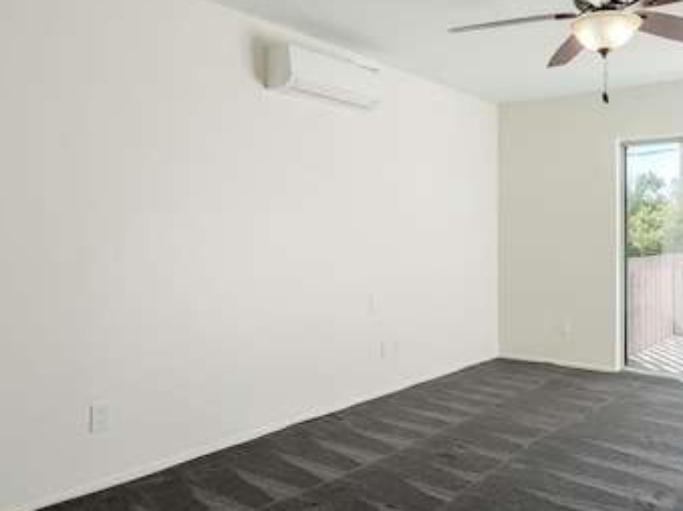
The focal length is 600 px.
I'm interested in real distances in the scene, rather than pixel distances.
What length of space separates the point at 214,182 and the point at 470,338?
9.74 ft

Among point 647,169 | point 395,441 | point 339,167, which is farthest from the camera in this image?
point 647,169

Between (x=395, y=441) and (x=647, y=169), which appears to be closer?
(x=395, y=441)

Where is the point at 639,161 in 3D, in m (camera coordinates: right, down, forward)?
(2.63, -0.82, 4.95)

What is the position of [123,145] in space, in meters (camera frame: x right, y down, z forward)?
(-1.05, -0.55, 3.07)

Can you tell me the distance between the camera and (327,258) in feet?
13.4

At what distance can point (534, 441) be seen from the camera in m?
3.41

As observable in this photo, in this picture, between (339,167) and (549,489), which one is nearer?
(549,489)

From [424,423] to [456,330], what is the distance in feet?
5.09

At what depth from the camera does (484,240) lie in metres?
5.56

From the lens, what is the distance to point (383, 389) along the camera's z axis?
4541mm

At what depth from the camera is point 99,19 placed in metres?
2.96

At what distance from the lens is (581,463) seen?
10.0 feet

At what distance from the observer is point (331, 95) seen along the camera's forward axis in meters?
3.89

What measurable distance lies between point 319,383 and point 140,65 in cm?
222

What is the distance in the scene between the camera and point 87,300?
9.75ft

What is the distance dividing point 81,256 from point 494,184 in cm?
390

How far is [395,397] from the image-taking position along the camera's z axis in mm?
4462

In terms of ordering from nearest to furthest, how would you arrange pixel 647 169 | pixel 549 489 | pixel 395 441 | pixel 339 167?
pixel 549 489 < pixel 395 441 < pixel 339 167 < pixel 647 169

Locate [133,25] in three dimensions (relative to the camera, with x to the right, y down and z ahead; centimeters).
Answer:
(-102, -116, 308)

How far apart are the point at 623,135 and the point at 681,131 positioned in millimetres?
470

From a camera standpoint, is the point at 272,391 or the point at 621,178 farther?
the point at 621,178

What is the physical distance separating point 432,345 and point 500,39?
2.51 meters
